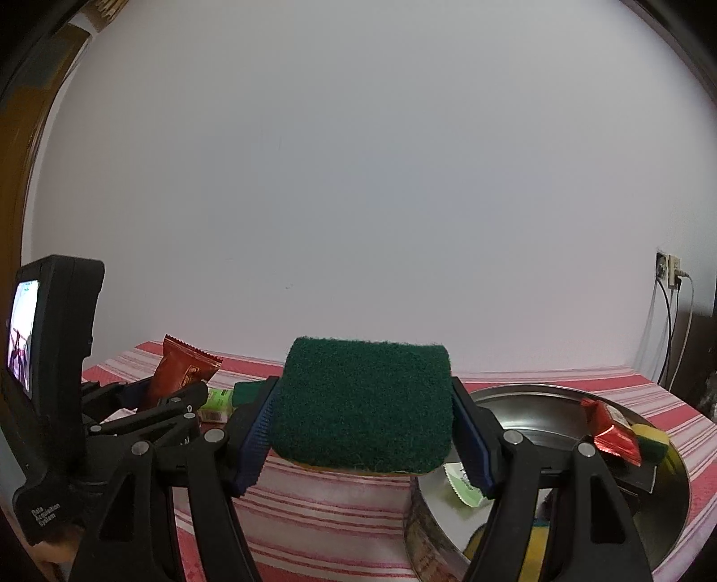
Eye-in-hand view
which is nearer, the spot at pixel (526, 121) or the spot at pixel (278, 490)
spot at pixel (278, 490)
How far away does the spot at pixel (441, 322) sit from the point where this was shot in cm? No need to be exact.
48
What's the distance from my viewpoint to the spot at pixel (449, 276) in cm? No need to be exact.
46
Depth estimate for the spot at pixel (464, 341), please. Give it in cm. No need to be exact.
49
